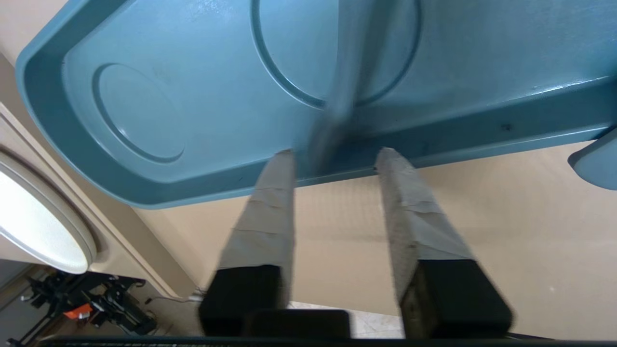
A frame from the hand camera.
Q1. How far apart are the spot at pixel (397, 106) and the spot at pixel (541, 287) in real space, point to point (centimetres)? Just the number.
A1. 15.4

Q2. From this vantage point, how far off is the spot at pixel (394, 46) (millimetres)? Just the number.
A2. 121

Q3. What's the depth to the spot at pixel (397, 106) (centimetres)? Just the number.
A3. 13.8

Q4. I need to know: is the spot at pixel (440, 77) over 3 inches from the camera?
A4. yes

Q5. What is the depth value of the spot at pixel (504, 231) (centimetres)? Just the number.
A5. 17.8

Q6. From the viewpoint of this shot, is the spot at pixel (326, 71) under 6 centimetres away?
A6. no

